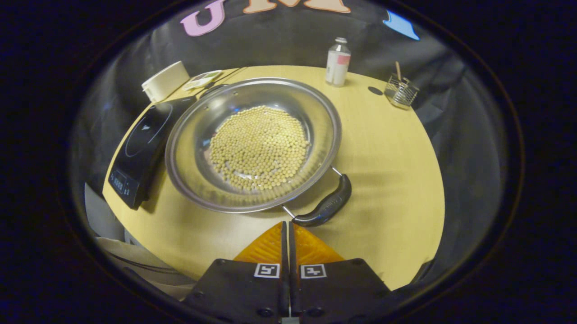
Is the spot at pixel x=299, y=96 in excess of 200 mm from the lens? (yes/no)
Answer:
Yes.
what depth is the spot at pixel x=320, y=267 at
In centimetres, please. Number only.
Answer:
6.3
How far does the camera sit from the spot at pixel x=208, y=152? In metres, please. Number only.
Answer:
0.236
